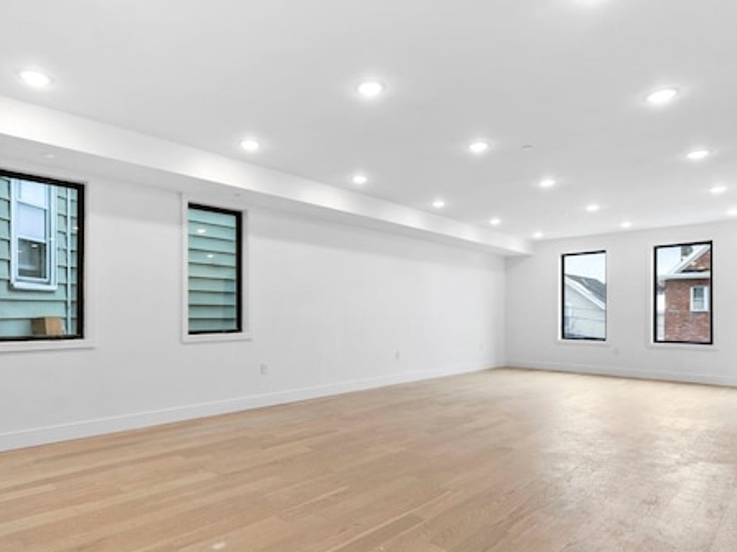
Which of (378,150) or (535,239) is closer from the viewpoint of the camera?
(378,150)

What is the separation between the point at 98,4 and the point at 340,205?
3827 mm

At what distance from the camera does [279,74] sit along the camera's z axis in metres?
3.21

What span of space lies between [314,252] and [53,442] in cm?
365

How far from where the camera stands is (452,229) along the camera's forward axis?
26.4 ft

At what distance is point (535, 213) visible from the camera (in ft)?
25.0

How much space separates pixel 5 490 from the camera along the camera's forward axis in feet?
9.15

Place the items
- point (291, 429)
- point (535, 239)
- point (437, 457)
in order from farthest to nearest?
1. point (535, 239)
2. point (291, 429)
3. point (437, 457)

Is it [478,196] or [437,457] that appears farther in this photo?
[478,196]

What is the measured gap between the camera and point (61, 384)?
3999 mm

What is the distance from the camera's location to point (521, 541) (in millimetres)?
2383

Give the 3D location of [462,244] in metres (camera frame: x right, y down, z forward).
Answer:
(1.64, -0.53, 8.92)

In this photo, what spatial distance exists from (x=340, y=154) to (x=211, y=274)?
1983 millimetres

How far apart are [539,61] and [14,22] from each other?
297 centimetres

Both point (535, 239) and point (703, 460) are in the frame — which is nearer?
point (703, 460)

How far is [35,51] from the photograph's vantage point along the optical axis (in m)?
2.80

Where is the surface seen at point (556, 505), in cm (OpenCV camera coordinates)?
(108, 134, 286)

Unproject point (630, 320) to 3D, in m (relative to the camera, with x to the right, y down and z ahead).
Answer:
(4.56, 0.81, 8.98)

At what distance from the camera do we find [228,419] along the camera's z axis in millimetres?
4887

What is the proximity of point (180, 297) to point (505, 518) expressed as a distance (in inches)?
145

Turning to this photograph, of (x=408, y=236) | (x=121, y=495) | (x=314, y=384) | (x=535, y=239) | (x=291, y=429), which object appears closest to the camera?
(x=121, y=495)

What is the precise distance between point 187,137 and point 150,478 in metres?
2.84

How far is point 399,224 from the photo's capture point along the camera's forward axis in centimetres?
707
